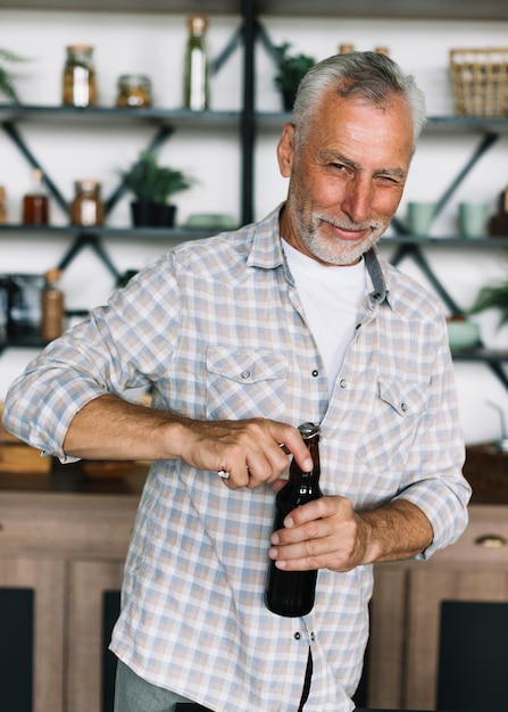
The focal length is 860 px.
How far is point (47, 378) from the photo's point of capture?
1307 millimetres

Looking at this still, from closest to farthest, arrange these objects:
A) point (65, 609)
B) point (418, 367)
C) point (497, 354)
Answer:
point (418, 367)
point (65, 609)
point (497, 354)

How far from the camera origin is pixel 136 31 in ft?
10.5

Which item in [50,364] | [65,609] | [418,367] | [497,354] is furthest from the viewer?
[497,354]

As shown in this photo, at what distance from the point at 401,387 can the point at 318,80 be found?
1.81 feet

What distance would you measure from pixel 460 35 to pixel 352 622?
2.43m

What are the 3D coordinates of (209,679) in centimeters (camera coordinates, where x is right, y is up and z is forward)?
(-7, -53, 142)

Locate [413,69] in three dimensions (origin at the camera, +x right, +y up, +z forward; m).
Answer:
(0.59, 1.06, 3.19)

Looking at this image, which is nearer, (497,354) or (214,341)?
(214,341)

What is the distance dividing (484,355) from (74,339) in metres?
1.98

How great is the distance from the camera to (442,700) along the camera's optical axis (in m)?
2.66

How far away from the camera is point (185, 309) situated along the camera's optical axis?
1484 millimetres

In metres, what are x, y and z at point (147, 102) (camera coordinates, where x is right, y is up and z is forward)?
(-0.38, 0.89, 3.04)

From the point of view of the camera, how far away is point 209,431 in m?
1.20

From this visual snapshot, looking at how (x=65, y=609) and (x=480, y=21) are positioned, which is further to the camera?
(x=480, y=21)

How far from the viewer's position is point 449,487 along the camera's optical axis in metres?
1.56

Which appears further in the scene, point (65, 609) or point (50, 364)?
point (65, 609)

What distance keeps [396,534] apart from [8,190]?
2369 mm

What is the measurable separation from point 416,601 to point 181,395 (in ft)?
4.82

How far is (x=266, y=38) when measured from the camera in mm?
3176

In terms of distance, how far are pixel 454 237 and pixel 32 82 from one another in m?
1.65

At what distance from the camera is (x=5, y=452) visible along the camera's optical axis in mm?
2832

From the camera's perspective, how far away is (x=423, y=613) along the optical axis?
104 inches
